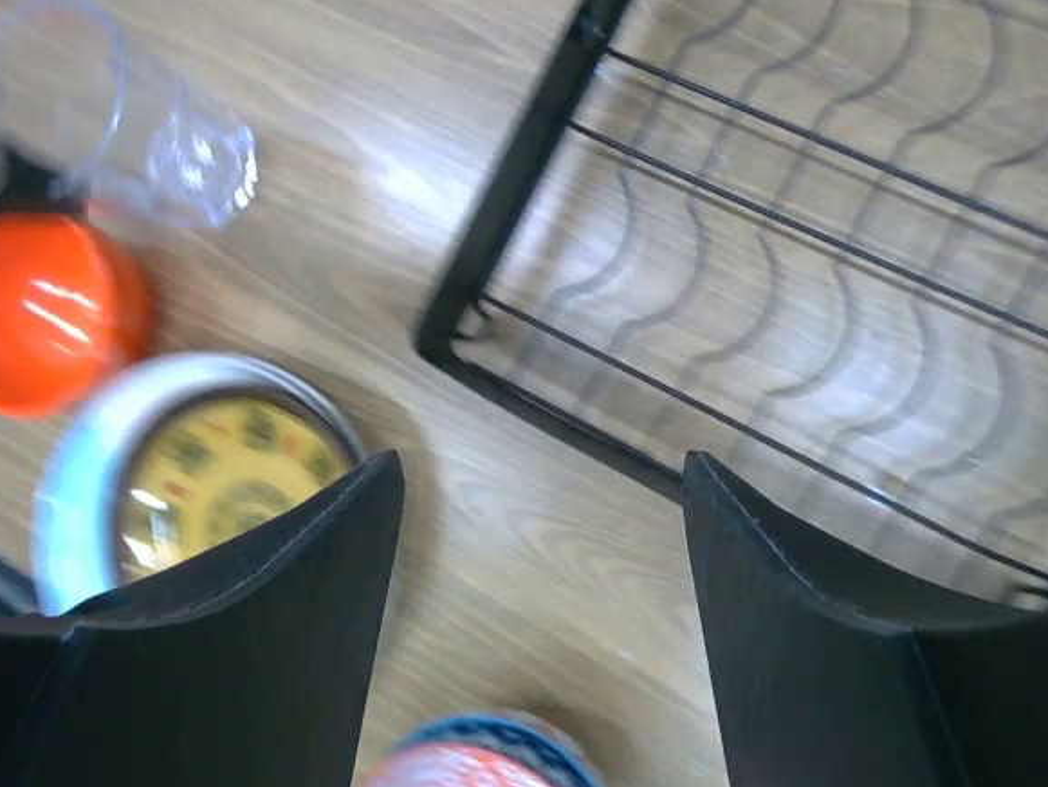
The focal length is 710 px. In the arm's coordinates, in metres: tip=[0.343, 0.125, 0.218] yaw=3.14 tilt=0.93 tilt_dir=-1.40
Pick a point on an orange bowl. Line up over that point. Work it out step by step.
Orange bowl: pixel (69, 304)
Spot straight below the gripper: (654, 429)
Error right in the picture: about -0.317 m
Error up in the picture: about 0.071 m
Picture right, in the arm's axes = (cos(yaw), sin(yaw)) = (cos(3.14), sin(3.14)) = (-1.000, 0.002)
Picture up, in the arm's axes = (-sin(yaw), cos(yaw)) = (-0.002, -1.000)
Move = error right * picture right + error up * picture up = -0.317 * (-1.000, 0.002) + 0.071 * (-0.002, -1.000) = (0.317, -0.072) m
Goal = tip + move = (0.343, 0.125) + (0.317, -0.072) = (0.660, 0.053) m
Distance to move = sqrt(0.317^2 + (-0.072)^2) = 0.325 m
Lined up before the move (within 0.02 m)? 0.325 >= 0.02, so no
